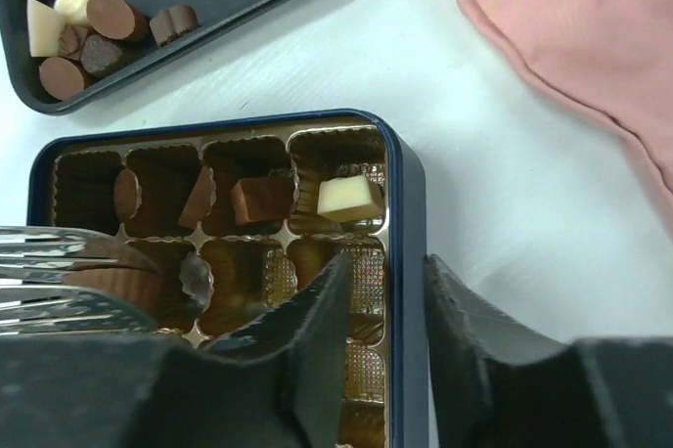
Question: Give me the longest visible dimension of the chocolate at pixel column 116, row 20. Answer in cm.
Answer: 3.9 centimeters

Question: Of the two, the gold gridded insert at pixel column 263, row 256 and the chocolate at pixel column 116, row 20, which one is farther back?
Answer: the chocolate

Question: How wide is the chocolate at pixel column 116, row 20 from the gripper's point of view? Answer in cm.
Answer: 2.4 centimeters

